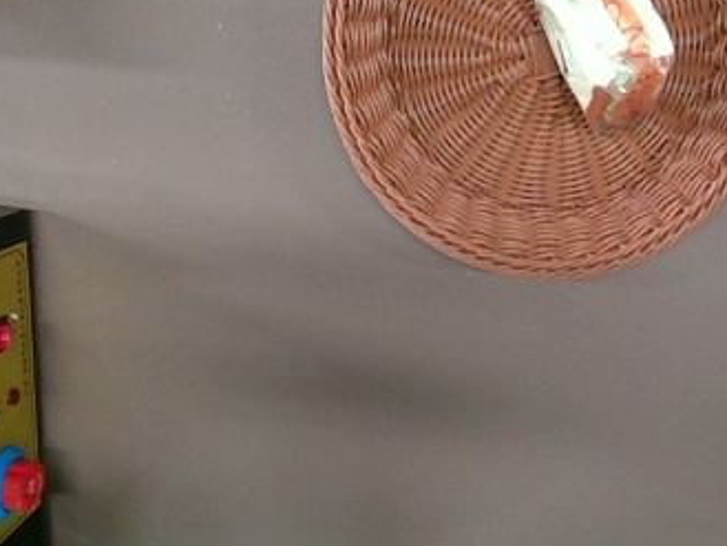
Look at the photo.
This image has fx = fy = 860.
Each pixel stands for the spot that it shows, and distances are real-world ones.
How far is the spot at pixel x=71, y=250 away from the spot at pixel x=414, y=191?
~28.4 cm
What depth does the camera see the spot at pixel x=135, y=321 at?
Depth: 70.3 cm.
how far the spot at pixel x=372, y=332 from the spot at pixel x=467, y=412
Roughly 9.8 cm in a straight line.
In the actual world, the spot at pixel x=188, y=401 is how far from the spot at pixel x=131, y=144?
approx 20.6 cm
In terms of distance from the camera, does the spot at pixel x=414, y=191 exceed the spot at pixel x=71, y=250?
no
Tell me the distance from the viewpoint to the spot at pixel x=188, y=401.
About 71.3 cm.
How far back from the lens is the spot at pixel x=372, y=332?
It's 66.8 cm away.
